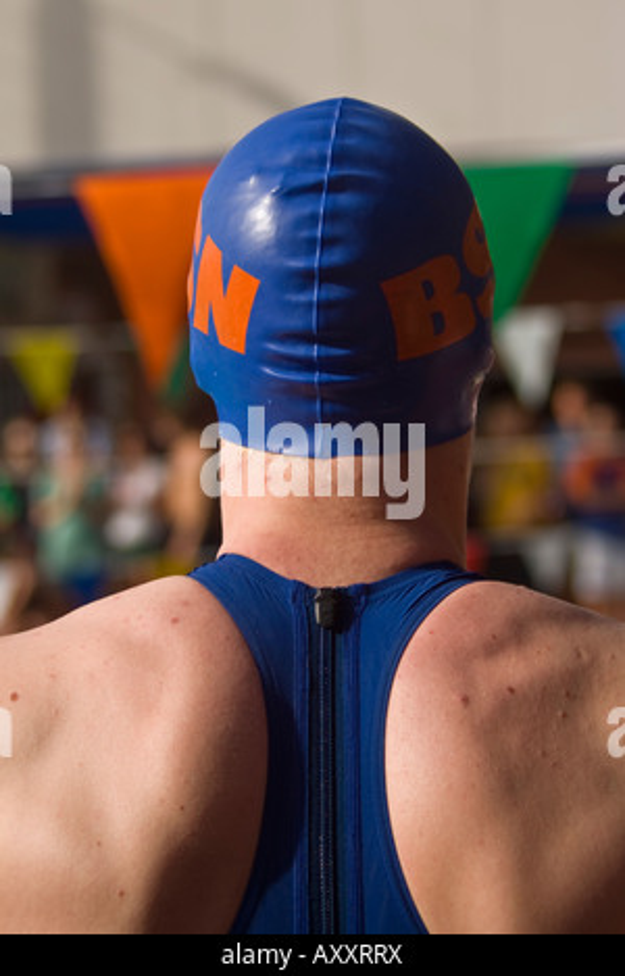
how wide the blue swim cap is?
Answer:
Looks like 17.0 cm.
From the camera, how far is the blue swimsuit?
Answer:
Its depth is about 103.8 cm.
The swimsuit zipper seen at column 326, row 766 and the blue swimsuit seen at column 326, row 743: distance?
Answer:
Estimated: 1.2 cm.
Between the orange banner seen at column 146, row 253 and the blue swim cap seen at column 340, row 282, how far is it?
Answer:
Looks like 252.9 cm.
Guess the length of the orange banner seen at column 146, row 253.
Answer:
I make the orange banner seen at column 146, row 253 about 39.5 cm.
